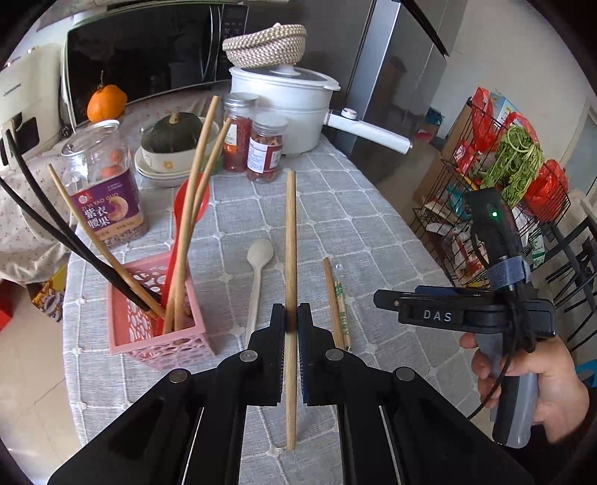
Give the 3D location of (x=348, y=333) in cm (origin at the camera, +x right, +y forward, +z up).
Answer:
(6.9, 26.1, -9.9)

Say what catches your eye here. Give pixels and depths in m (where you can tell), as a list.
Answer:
- grey quilted tabletop (373, 231): 0.381 m
- bare wooden chopstick (290, 243)

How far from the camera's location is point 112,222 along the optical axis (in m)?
0.238

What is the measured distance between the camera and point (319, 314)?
27.3 cm

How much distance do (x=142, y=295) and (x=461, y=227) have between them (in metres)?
0.642

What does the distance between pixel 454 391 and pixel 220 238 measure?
403 millimetres

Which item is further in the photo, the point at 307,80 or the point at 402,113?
the point at 402,113

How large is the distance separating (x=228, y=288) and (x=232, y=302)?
0.019m

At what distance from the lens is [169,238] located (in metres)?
0.297

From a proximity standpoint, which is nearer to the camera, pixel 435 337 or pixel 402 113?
pixel 435 337

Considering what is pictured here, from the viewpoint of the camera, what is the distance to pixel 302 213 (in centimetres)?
37.8

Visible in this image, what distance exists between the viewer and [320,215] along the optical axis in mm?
383

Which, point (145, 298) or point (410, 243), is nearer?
point (145, 298)

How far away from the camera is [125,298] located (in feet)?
0.541

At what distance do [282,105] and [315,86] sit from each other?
7.3 centimetres

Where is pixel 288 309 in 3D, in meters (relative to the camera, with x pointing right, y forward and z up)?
(-0.002, 0.113, -0.029)

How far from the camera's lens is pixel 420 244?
387 millimetres

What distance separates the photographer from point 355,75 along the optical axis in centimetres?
45.6
